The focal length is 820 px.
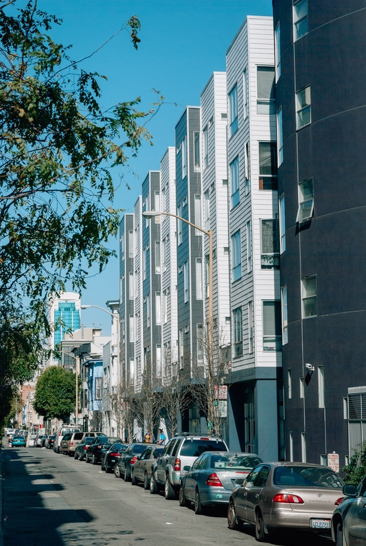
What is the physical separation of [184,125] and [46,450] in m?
44.1

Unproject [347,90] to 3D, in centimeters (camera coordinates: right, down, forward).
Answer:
(540, -599, 2672)

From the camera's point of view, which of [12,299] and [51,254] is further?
[12,299]

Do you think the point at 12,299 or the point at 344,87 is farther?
the point at 344,87

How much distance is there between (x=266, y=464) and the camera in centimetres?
1553

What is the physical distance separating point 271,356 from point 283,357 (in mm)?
1787

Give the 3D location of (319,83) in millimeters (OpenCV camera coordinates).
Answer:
(4661, -6464, 27796)

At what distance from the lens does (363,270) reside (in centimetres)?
2546

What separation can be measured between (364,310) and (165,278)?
26.9 metres

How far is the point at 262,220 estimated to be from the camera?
108 feet

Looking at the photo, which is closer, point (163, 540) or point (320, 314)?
point (163, 540)

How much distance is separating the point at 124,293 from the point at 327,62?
4332cm

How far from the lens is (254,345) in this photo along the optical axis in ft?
106

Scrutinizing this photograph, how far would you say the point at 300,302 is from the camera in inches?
1114

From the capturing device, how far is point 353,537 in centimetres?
1096

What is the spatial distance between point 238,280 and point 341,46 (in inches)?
453

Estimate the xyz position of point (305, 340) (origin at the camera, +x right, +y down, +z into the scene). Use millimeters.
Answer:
(4164, 2292, 27768)

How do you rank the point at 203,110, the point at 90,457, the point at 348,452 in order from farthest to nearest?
the point at 90,457, the point at 203,110, the point at 348,452

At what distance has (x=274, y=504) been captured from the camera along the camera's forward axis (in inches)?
560

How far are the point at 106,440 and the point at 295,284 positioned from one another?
2435 centimetres

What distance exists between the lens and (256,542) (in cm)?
1483

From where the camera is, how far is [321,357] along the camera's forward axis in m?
26.6

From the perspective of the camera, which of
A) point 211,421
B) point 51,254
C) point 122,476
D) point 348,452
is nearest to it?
point 51,254
